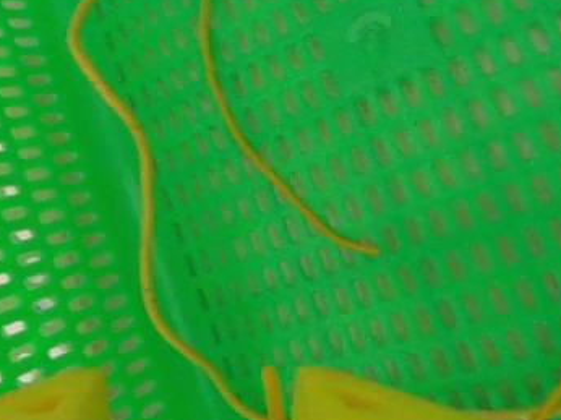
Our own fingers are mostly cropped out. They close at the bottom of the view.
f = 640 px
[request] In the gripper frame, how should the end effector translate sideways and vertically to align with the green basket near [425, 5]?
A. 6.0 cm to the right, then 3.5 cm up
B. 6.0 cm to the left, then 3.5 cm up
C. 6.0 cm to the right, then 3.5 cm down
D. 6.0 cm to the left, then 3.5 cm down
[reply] A.
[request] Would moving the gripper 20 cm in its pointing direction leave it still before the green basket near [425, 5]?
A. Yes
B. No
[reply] B.
